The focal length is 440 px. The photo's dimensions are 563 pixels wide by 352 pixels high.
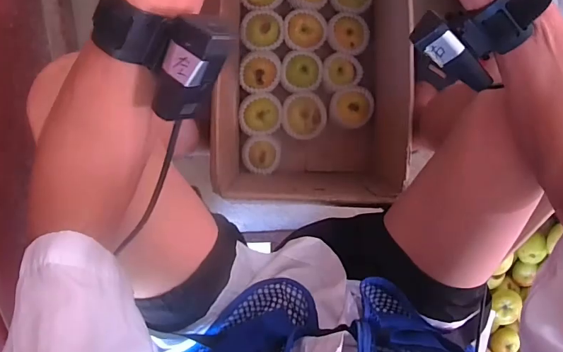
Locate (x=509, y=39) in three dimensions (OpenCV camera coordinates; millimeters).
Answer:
(153, -84, 251)

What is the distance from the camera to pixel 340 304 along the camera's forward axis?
0.46m

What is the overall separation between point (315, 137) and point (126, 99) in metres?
0.57

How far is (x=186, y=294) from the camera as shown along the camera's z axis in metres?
0.45

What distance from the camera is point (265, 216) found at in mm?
861

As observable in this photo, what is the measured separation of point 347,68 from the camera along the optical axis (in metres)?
0.76

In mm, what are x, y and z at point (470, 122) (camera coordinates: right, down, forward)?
(178, -44, 378)

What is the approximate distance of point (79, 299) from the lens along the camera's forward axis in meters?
0.26

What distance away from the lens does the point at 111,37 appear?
240 millimetres

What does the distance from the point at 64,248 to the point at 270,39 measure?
1.865 ft

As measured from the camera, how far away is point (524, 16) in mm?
236

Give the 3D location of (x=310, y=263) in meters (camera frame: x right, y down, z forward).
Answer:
(0.034, 0.103, 0.503)

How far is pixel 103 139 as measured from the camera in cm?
26.9

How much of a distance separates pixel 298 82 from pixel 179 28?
1.764ft

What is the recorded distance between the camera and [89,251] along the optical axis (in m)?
0.30

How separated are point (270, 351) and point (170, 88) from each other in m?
0.21
